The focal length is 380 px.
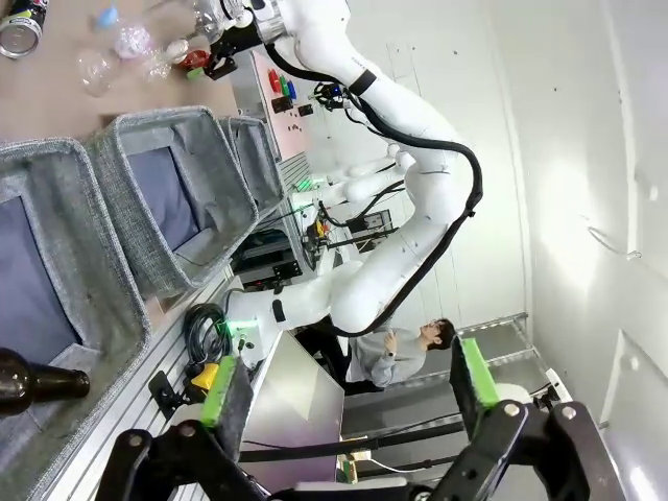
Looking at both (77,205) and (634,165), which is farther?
(634,165)

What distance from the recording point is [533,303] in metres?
3.711

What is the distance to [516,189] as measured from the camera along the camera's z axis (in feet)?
11.181

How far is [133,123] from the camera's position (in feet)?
1.278

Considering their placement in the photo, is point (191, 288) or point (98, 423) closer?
point (191, 288)

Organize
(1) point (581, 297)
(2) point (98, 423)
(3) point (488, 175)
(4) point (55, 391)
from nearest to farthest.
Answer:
(4) point (55, 391), (2) point (98, 423), (1) point (581, 297), (3) point (488, 175)

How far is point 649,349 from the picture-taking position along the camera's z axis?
167.9 centimetres

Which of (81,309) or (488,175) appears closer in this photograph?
(81,309)

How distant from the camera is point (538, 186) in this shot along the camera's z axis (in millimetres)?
2987

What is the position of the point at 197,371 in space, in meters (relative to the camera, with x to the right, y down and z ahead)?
(-0.292, 0.245, 0.747)

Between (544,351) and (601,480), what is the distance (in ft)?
14.027

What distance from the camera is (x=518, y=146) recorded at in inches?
125.03

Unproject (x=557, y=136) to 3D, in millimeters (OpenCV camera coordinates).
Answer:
(1668, -895, 2383)

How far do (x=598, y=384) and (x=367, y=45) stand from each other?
3.573m

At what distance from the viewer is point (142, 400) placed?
57.7 cm

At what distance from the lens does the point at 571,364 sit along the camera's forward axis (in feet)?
9.511

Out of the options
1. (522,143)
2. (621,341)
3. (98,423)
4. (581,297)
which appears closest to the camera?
(98,423)

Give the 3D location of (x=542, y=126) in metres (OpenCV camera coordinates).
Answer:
(1.670, -1.039, 2.599)

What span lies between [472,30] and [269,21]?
312.1 cm

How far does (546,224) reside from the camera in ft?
9.908

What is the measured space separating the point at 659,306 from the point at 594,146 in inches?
42.18

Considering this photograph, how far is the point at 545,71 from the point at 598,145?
75.2 cm

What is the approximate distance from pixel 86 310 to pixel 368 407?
137.80 inches
